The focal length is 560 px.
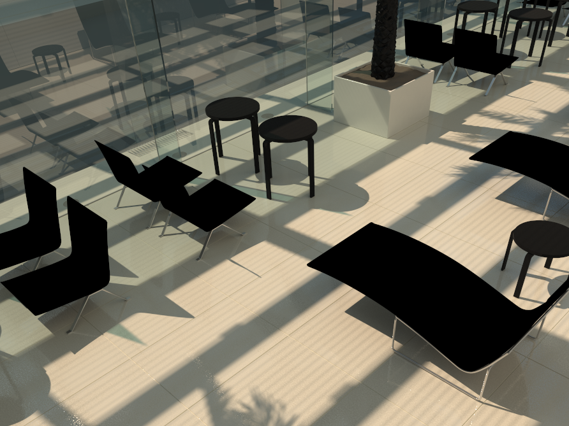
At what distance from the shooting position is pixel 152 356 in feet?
15.4

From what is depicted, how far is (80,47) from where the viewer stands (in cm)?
640

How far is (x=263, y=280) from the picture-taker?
18.1 ft

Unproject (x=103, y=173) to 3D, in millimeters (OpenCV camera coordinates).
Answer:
(-2224, -470, 7040)

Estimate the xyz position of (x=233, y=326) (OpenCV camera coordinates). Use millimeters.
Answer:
(-467, 1026, 4959)

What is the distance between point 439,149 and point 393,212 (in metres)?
1.72

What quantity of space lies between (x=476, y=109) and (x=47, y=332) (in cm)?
688

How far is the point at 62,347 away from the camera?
4833mm

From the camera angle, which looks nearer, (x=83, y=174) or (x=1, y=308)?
(x=1, y=308)

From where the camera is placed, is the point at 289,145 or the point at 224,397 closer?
the point at 224,397

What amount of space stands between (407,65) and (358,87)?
38.8 inches

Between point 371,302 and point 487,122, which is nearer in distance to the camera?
point 371,302

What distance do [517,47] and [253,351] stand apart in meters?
8.97

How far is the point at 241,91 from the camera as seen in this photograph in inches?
325

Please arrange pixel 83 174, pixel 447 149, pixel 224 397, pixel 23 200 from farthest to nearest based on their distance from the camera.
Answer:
pixel 447 149, pixel 83 174, pixel 23 200, pixel 224 397

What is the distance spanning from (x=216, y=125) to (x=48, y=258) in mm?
2853

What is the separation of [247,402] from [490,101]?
22.2 ft

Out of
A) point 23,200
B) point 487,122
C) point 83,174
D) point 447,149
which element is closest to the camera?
point 23,200

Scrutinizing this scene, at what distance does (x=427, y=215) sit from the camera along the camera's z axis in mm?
6406

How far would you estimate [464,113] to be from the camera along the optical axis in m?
8.74

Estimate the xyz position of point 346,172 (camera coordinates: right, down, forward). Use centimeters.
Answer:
(79, -50, 738)

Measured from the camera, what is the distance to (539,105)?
8.86 m

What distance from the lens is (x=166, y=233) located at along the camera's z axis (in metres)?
6.36
